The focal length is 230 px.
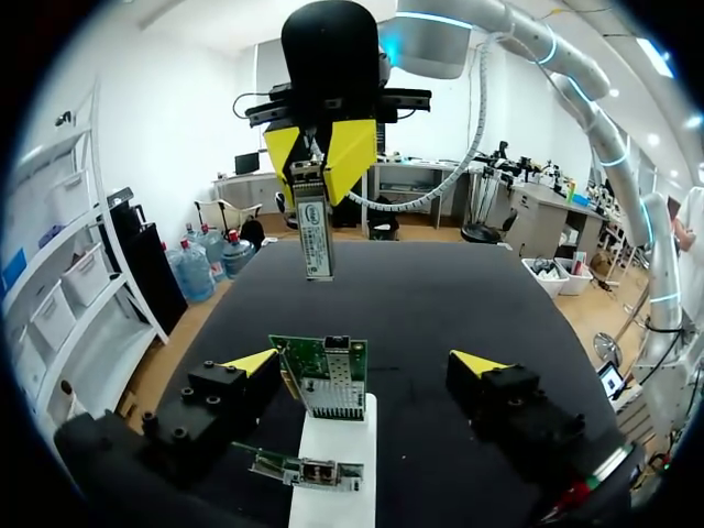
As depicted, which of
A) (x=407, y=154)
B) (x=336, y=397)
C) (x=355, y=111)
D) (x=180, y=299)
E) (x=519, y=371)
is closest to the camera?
(x=519, y=371)

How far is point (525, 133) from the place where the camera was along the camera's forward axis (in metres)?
2.002

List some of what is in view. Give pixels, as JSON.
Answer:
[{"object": "silver optical module", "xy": [314, 224]}]

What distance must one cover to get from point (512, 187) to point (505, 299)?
176.2cm

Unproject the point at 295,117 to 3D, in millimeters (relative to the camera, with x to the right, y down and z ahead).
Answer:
(-51, -114, 141)

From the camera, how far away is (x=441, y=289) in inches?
16.61

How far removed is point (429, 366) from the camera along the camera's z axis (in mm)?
282

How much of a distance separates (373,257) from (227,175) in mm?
2505

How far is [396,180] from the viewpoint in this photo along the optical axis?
8.529 feet

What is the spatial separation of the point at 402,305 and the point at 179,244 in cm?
224.8

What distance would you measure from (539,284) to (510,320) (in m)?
0.179

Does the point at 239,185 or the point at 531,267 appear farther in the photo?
the point at 239,185

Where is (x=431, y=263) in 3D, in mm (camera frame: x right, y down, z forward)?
(153, -12, 501)

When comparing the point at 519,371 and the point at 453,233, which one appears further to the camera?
the point at 453,233

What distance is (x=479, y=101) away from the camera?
1.997 metres

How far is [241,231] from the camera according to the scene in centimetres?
181.6

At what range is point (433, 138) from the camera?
7.636 ft

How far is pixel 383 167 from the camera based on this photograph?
251.8cm
